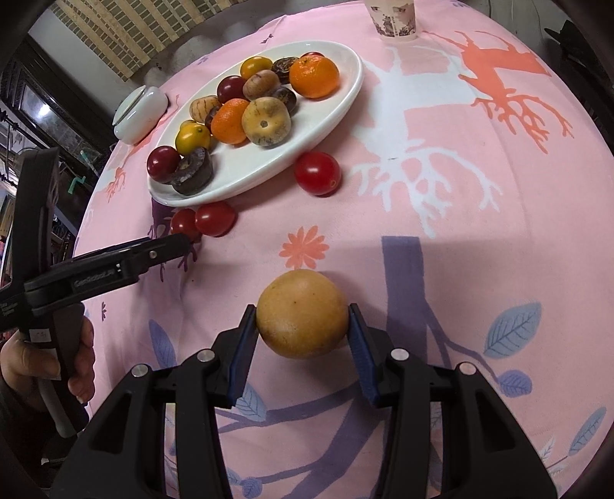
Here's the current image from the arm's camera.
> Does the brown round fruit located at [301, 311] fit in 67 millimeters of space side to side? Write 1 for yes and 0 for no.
1
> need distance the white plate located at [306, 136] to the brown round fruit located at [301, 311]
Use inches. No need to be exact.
4 inches
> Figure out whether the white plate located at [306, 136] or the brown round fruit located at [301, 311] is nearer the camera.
the brown round fruit
